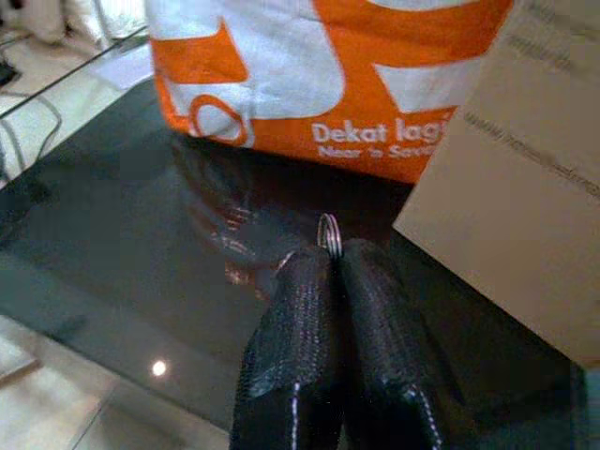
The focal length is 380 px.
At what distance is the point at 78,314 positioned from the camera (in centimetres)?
24.9

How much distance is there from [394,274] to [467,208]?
7.34 inches

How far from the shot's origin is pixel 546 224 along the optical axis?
212 mm

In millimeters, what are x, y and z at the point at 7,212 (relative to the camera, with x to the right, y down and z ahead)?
(-227, -6, 291)

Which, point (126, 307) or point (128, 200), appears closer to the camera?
point (126, 307)

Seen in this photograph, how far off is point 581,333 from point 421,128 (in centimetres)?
16.5

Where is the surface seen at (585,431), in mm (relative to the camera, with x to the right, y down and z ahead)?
(175, 130, 232)

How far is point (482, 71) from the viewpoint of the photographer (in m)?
0.192

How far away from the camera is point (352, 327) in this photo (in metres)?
0.067

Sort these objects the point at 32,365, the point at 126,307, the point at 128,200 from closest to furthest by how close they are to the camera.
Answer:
the point at 126,307, the point at 128,200, the point at 32,365

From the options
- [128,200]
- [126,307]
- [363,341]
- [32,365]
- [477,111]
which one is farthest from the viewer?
[32,365]

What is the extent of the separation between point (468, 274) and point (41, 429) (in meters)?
0.765

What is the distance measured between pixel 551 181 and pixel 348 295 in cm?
17.7

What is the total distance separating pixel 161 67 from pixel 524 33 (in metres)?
0.261

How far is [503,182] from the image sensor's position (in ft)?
0.708

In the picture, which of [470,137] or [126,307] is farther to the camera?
[126,307]

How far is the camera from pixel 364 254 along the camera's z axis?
0.276 ft

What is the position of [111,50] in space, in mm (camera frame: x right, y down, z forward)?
(-209, -188, 413)

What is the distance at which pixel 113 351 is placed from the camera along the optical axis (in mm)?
237

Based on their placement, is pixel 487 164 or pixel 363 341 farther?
pixel 487 164

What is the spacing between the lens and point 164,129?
0.358 meters

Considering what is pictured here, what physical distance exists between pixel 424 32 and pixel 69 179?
293mm

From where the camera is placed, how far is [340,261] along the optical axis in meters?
0.089
